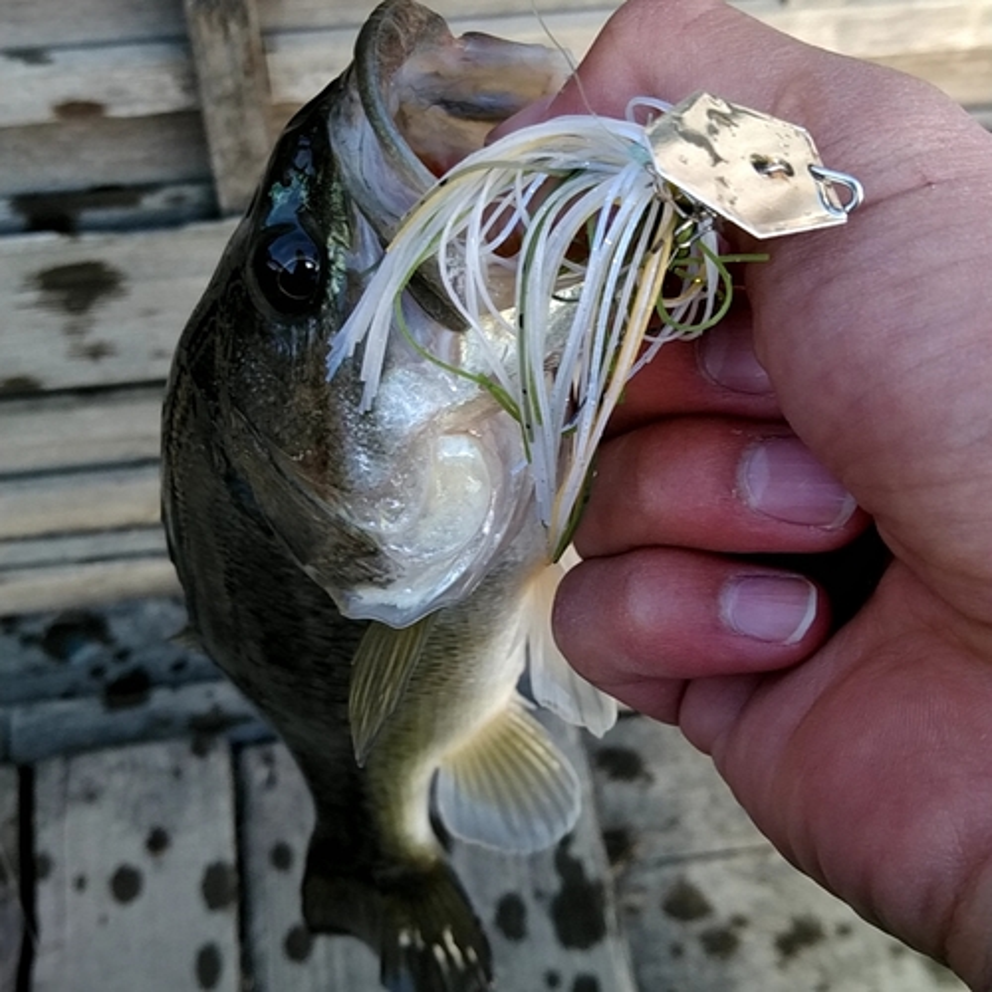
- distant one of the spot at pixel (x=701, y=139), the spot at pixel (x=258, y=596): The spot at pixel (x=258, y=596).
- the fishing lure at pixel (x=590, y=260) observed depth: 19.8 centimeters.
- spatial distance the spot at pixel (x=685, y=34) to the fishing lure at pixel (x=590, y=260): 3.9 centimeters.
